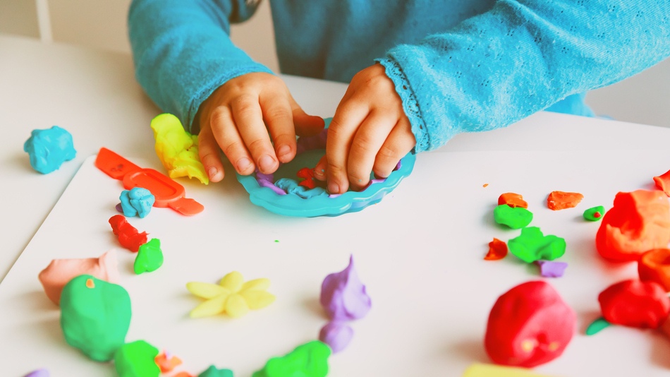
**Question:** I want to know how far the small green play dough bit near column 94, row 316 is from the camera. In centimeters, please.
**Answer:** Close to 40.9 cm.

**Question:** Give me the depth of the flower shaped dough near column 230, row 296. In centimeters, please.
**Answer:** That's 44.2 cm.

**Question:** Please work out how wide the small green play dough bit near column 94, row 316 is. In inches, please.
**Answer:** Something like 1.3 in.

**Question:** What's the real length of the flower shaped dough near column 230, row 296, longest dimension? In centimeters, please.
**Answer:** Roughly 4.3 cm at its longest.

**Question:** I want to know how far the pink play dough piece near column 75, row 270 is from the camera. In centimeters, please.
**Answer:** I'd estimate 44.4 cm.

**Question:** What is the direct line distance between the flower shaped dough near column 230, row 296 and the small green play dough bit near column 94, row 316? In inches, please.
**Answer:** About 2.7 in apart.

